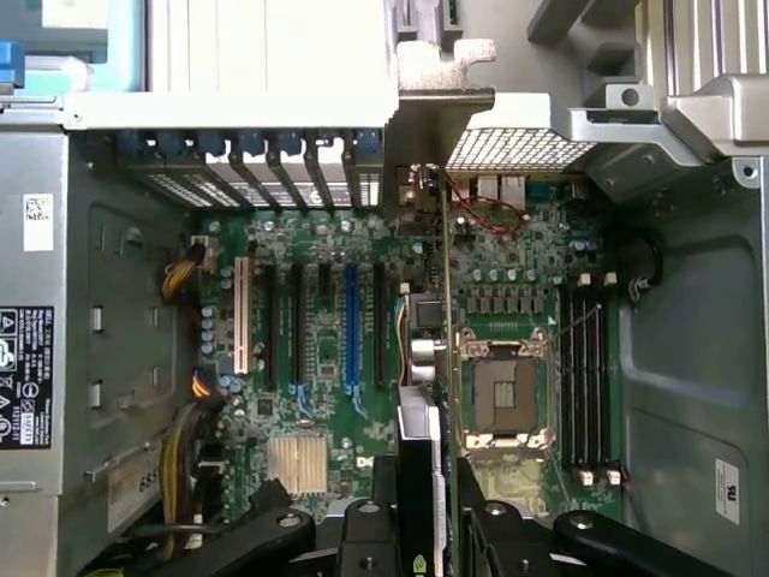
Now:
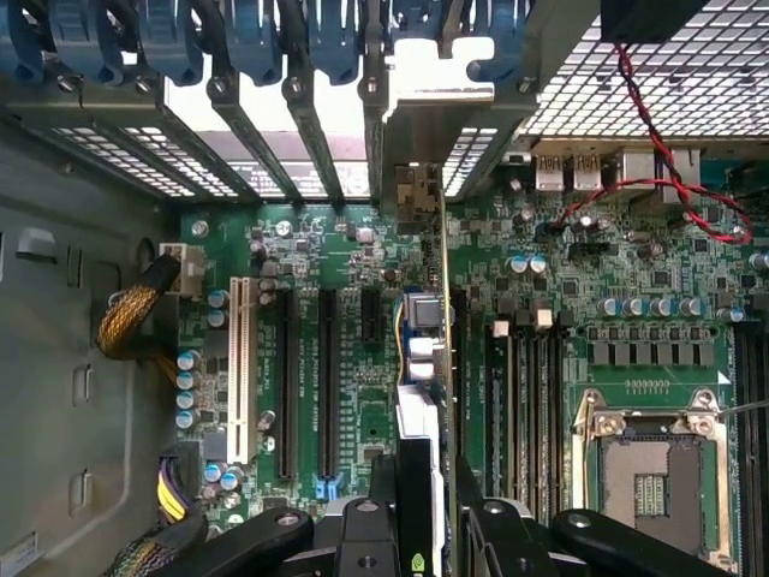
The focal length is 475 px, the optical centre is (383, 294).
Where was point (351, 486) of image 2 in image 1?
[313, 391]
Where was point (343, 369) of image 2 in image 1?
[307, 316]
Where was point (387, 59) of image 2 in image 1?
[317, 143]
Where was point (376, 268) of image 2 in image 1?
[329, 251]
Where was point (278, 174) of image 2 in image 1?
[264, 192]
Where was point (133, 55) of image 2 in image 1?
[191, 142]
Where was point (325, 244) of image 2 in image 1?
[295, 236]
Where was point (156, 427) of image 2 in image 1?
[189, 353]
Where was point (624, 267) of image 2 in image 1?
[489, 250]
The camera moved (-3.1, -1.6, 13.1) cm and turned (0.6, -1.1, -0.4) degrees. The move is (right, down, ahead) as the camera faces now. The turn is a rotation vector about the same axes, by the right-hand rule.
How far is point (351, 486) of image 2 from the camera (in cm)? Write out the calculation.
Same point in image 1: (313, 391)
Lens distortion: small
Corrected for the turn = (313, 391) rotated by (-0.6, 1.1, 0.4) degrees = (321, 395)
Disparity in y = 395 - 486 = -91 px
Pixels from centre = 395 - 294 = 101 px
Depth = (focal length * move down - pixels from centre * move ahead) / disparity = (475 * (-1.6) - 101 * 13.1) / (-91) = (-760 - 1323.1) / (-91) = -2083.1 / (-91) = 22.9 cm
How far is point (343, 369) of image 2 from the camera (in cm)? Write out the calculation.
Same point in image 1: (307, 316)
Lens distortion: small
Corrected for the turn = (307, 316) rotated by (-0.6, 1.1, 0.4) degrees = (316, 320)
Disparity in y = 320 - 369 = -49 px
Pixels from centre = 320 - 294 = 26 px
Depth = (focal length * move down - pixels from centre * move ahead) / disparity = (475 * (-1.6) - 26 * 13.1) / (-49) = (-760 - 340.6) / (-49) = -1100.6 / (-49) = 22.5 cm
